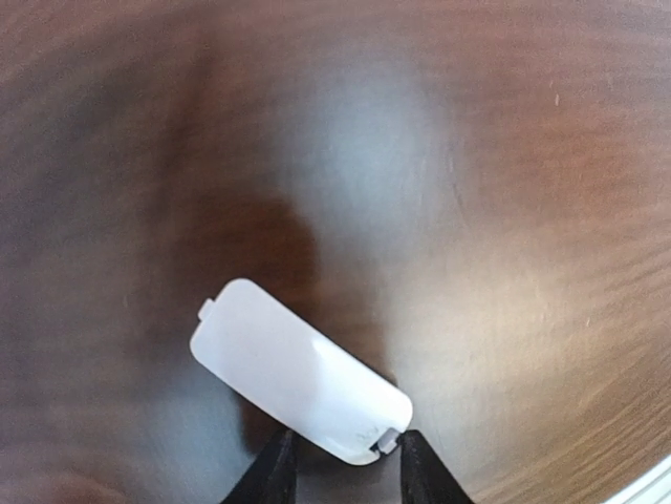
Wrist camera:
Q1. Checking: how far is the spot at pixel 225,439 from my camera right now?
A1. Roughly 9.3 centimeters.

Q2. What's the distance from my viewpoint to the spot at pixel 228,391?
A2. Roughly 9.2 centimeters.

Q3. If I drew a straight line from the spot at pixel 380,51 to the spot at pixel 544,244, how long would it be?
A3. Roughly 7.3 centimeters.

Q4. Length of the straight line joining the spot at pixel 221,58 and the spot at pixel 399,452?
A4. Roughly 12.6 centimeters.

Q5. Work out how far the spot at pixel 544,244 is from the camera's viewpoint.
A5. Roughly 9.5 centimeters.

Q6. How far is the spot at pixel 380,51 from where the picture was taken?
A6. Roughly 8.4 centimeters.

Q7. Give an estimate of the distance between the spot at pixel 602,71 and the spot at pixel 225,439.
A7. Roughly 17.6 centimeters.

Q8. distance from camera to the spot at pixel 602,71?
A8. Roughly 9.0 centimeters.

